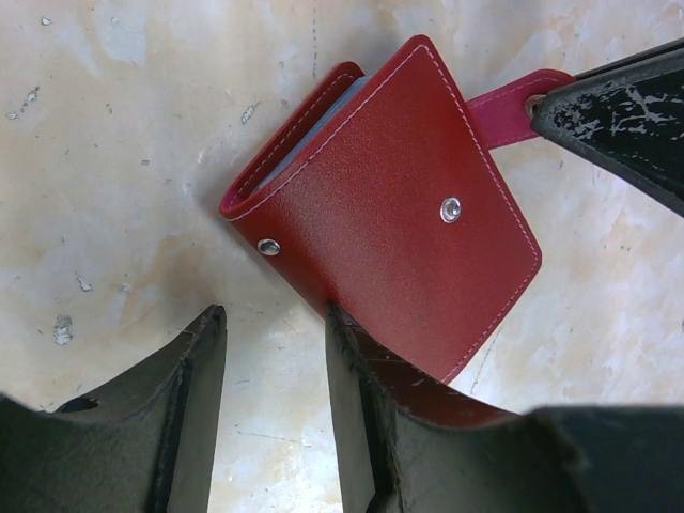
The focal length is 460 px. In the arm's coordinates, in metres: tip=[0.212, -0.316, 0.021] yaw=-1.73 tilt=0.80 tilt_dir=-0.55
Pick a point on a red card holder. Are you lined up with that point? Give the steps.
Red card holder: at (384, 221)
Going straight down, the gripper lands at: (262, 308)
Gap right in the image: about 0.033 m
Gap up in the image: about 0.031 m
Image right, in the arm's axes = (cos(yaw), sin(yaw)) = (cos(-1.73), sin(-1.73)) = (-0.159, -0.987)
Image up, in the arm's axes = (-sin(yaw), cos(yaw)) = (0.987, -0.159)
Move = gap right * image right + gap up * image up = 0.033 * (-0.159, -0.987) + 0.031 * (0.987, -0.159) = (0.025, -0.038) m
New position = tip + move = (0.212, -0.316) + (0.025, -0.038) = (0.237, -0.354) m
Distance to move = sqrt(0.025^2 + (-0.038)^2) = 0.045 m
Lined up (within 0.02 m)? 0.045 >= 0.02, so no
